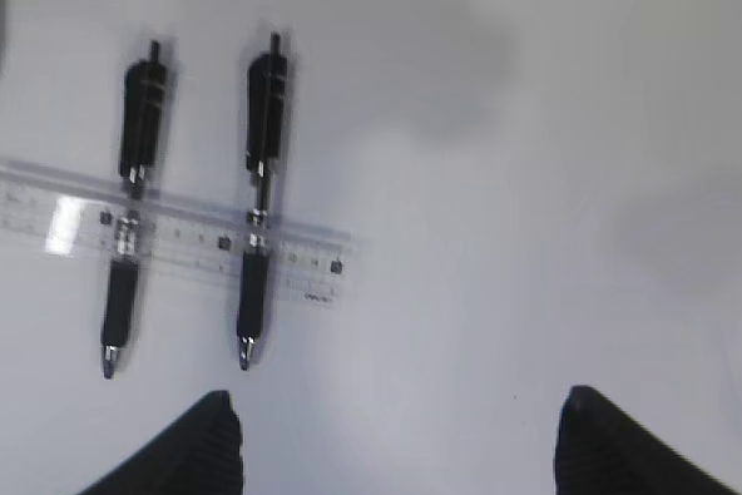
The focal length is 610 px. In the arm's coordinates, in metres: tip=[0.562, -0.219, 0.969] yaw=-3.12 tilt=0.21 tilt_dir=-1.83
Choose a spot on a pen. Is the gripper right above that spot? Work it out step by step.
Pen: pixel (267, 72)
Spot straight below the gripper: (367, 251)
Gap right in the picture ~ -0.042 m
Gap up in the picture ~ 0.079 m
Picture right, in the arm's axes = (cos(yaw), sin(yaw)) = (cos(-3.12), sin(-3.12)) = (-1.000, -0.022)
Picture up, in the arm's axes = (-sin(yaw), cos(yaw)) = (0.022, -1.000)
Move = gap right * picture right + gap up * picture up = -0.042 * (-1.000, -0.022) + 0.079 * (0.022, -1.000) = (0.044, -0.078) m
Target = tip + move = (0.562, -0.219) + (0.044, -0.078) = (0.606, -0.297) m
Length of the move = sqrt(0.044**2 + (-0.078)**2) = 0.090 m
Lined up (within 0.02 m)? 0.090 >= 0.02, so no
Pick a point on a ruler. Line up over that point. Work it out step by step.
Ruler: pixel (55, 209)
Spot straight below the gripper: (367, 251)
Gap right in the picture ~ -0.137 m
Gap up in the picture ~ 0.020 m
Picture right, in the arm's axes = (cos(yaw), sin(yaw)) = (cos(-3.12), sin(-3.12)) = (-1.000, -0.022)
Picture up, in the arm's axes = (-sin(yaw), cos(yaw)) = (0.022, -1.000)
Move = gap right * picture right + gap up * picture up = -0.137 * (-1.000, -0.022) + 0.020 * (0.022, -1.000) = (0.137, -0.017) m
Target = tip + move = (0.562, -0.219) + (0.137, -0.017) = (0.699, -0.236) m
Length of the move = sqrt(0.137**2 + (-0.017)**2) = 0.138 m
Lined up before the move (within 0.02 m)? 0.138 >= 0.02, so no
